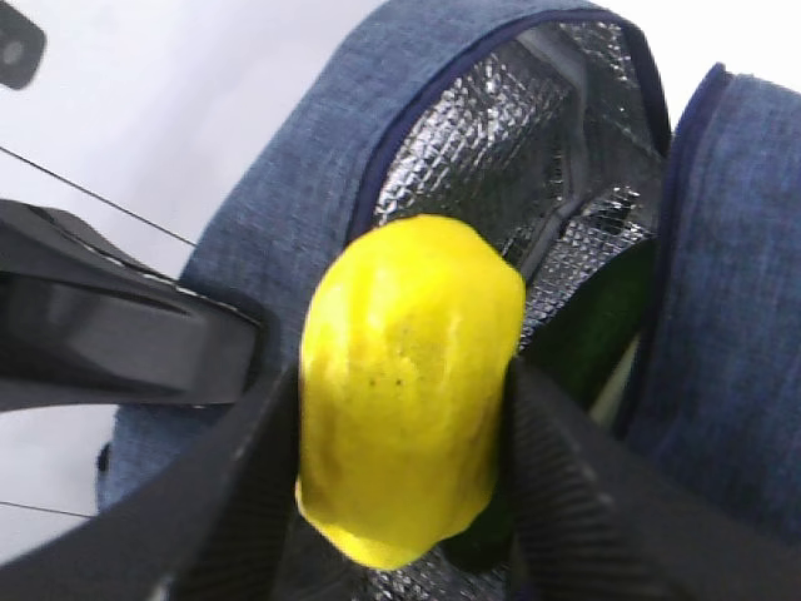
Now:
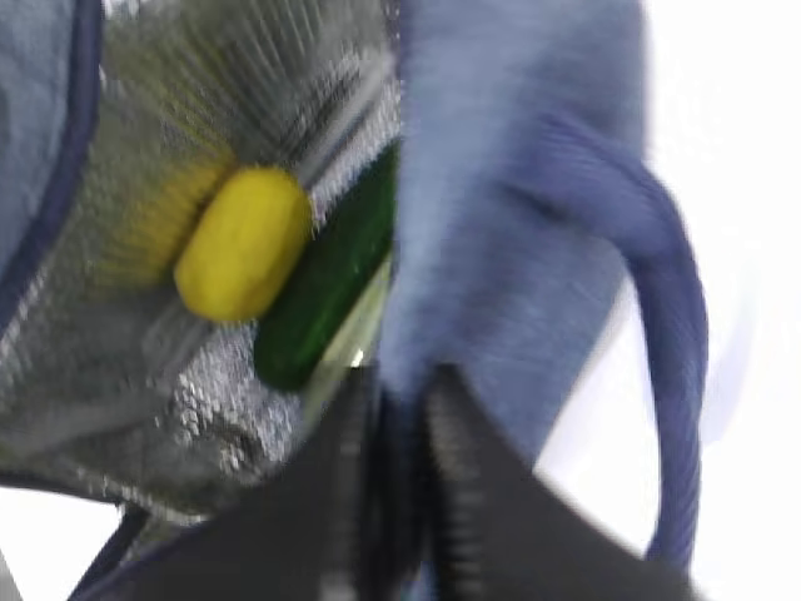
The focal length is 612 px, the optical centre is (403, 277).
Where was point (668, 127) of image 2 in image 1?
out of view
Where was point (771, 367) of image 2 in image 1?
out of view
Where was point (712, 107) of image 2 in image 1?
out of view
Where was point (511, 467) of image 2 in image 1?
on the gripper
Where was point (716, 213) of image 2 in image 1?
out of view
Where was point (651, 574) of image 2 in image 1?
on the gripper
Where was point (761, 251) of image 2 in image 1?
out of view
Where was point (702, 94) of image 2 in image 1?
out of view
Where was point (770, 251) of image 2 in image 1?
out of view
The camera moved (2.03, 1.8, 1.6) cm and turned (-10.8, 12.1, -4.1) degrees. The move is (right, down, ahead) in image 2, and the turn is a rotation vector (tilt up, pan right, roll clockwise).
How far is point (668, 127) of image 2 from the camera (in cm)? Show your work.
In image 1: out of view, so can't triangulate
Depth: about 27.4 cm
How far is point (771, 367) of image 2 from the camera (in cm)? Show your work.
In image 1: out of view, so can't triangulate
Depth: about 23.5 cm
